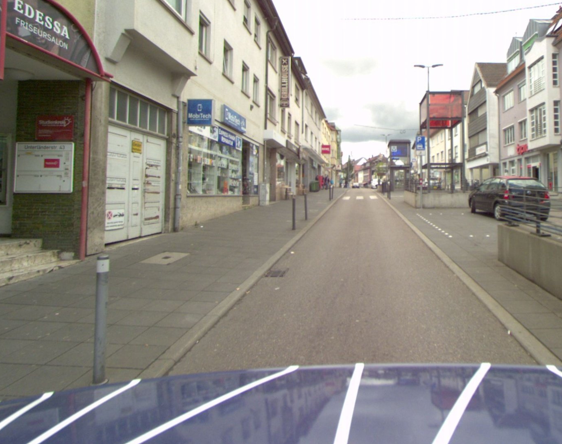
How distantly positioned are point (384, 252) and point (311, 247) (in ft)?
6.42

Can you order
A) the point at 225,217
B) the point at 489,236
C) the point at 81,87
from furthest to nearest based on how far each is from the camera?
the point at 225,217 → the point at 489,236 → the point at 81,87

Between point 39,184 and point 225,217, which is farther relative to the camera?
point 225,217

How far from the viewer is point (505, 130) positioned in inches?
1121

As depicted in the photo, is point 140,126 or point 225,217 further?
point 225,217

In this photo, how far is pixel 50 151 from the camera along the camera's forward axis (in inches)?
269

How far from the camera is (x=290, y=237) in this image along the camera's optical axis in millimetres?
10470

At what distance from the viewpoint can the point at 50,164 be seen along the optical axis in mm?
6898

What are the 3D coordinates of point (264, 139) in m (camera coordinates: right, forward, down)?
(-0.64, 18.27, -3.99)

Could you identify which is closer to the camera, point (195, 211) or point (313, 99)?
point (195, 211)

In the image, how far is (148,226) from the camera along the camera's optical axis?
369 inches

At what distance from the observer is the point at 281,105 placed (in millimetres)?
21295

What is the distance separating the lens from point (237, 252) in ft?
27.8

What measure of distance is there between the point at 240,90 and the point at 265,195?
5.12m

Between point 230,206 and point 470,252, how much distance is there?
908 cm

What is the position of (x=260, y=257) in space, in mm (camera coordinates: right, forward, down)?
(-320, 8150, 708)

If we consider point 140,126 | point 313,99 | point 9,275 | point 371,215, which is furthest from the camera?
point 313,99

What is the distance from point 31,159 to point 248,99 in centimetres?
994

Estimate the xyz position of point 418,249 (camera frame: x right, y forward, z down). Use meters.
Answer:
(2.99, 7.71, 0.62)

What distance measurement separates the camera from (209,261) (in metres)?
7.74

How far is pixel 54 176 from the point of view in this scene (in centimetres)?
686

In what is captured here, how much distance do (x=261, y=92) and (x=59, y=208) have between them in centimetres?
1226

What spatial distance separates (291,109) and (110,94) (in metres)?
18.1
